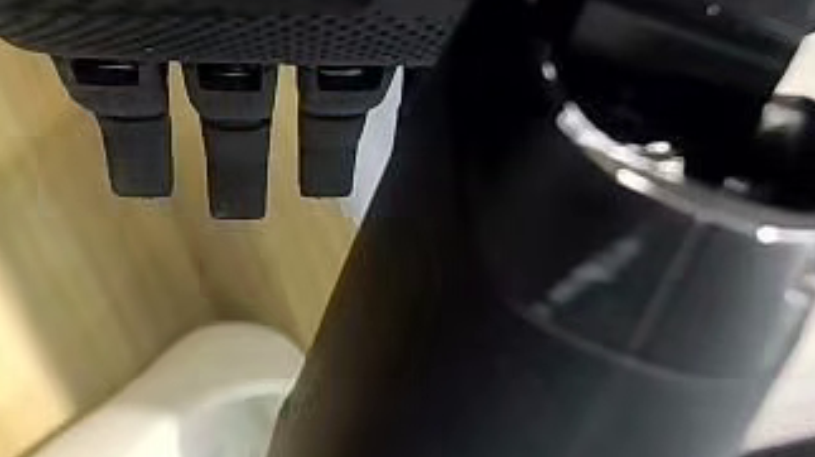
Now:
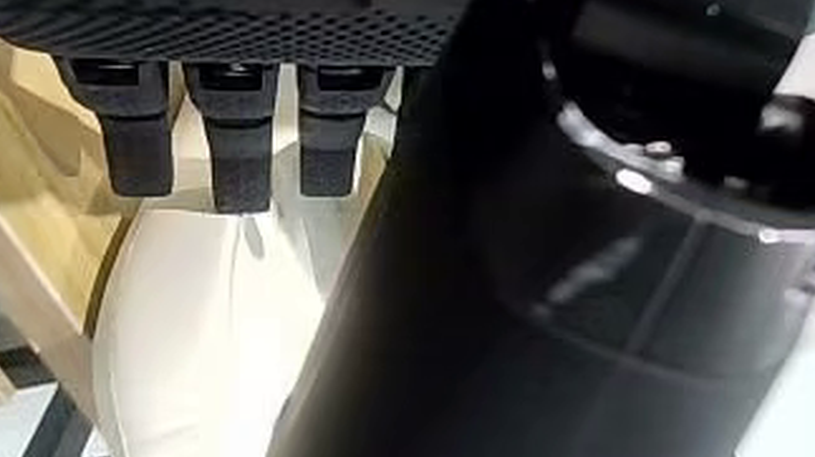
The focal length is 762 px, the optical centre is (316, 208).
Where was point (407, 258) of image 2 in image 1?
on the gripper
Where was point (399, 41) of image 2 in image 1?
on the gripper
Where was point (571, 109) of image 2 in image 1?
on the gripper
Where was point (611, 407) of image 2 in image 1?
on the gripper
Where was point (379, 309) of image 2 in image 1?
on the gripper
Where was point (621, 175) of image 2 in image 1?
on the gripper
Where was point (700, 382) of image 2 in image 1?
on the gripper
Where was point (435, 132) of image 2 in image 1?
on the gripper
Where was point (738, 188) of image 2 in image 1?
on the gripper
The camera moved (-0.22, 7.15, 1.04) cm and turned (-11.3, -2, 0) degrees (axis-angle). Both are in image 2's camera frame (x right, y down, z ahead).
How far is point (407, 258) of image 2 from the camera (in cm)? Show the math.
In image 1: it moves with the camera, so can't triangulate
Estimated depth ≈ 5.9 cm
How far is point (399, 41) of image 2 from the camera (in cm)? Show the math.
In image 1: it moves with the camera, so can't triangulate
Estimated depth ≈ 8.0 cm
